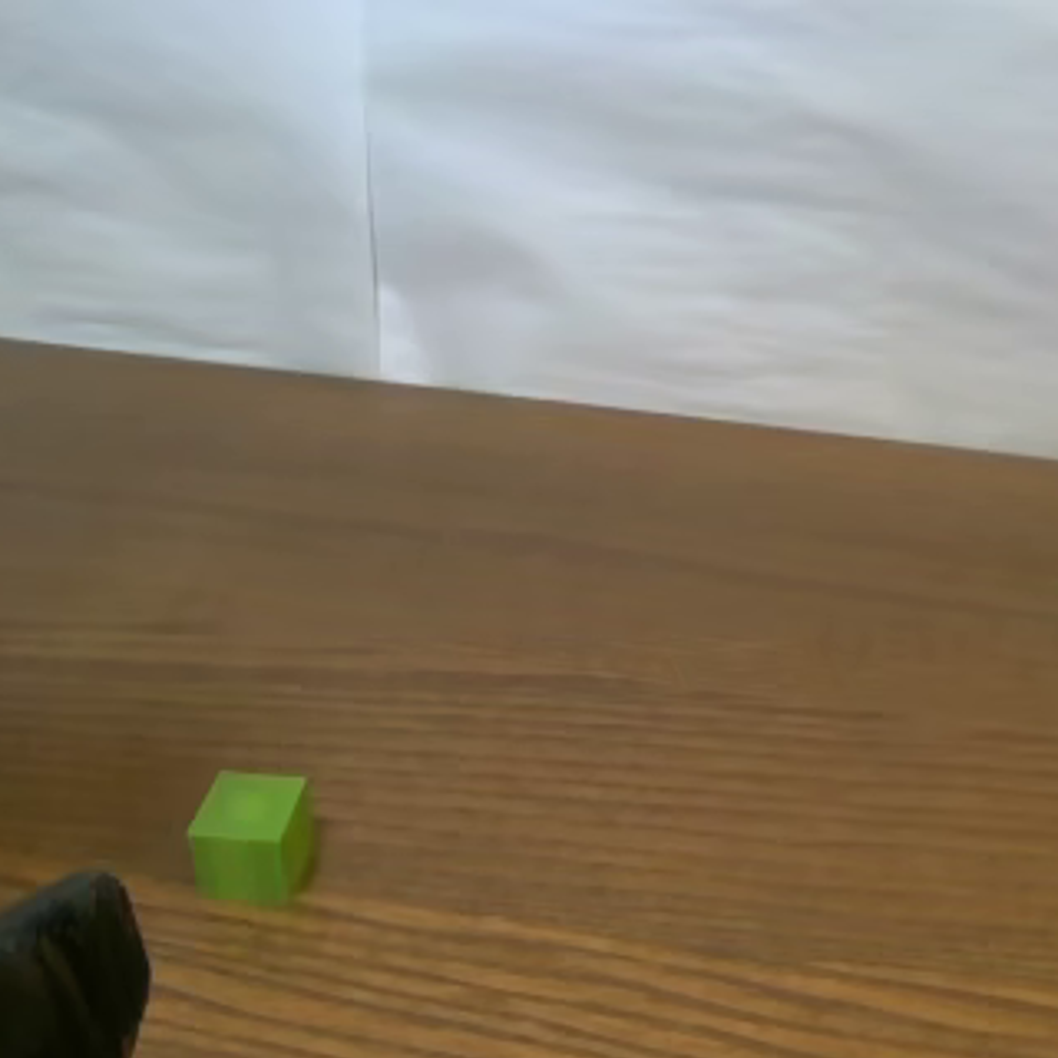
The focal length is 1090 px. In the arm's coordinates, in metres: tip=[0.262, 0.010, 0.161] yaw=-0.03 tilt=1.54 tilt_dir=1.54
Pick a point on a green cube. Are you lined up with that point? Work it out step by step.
Green cube: pixel (252, 834)
Where the gripper would land if it went straight down: below the image
Offset right in the image: about -0.110 m
Offset up in the image: about 0.160 m
Image right, in the arm's axes = (cos(yaw), sin(yaw)) = (cos(-0.03), sin(-0.03)) = (1.000, -0.030)
Image up, in the arm's axes = (-sin(yaw), cos(yaw)) = (0.030, 1.000)
Move = offset right * image right + offset up * image up = -0.110 * (1.000, -0.030) + 0.160 * (0.030, 1.000) = (-0.105, 0.163) m
Goal = tip + move = (0.262, 0.010) + (-0.105, 0.163) = (0.157, 0.173) m
Length of the move = sqrt((-0.105)^2 + 0.163^2) = 0.194 m
Lined up (within 0.02 m)? 0.194 >= 0.02, so no
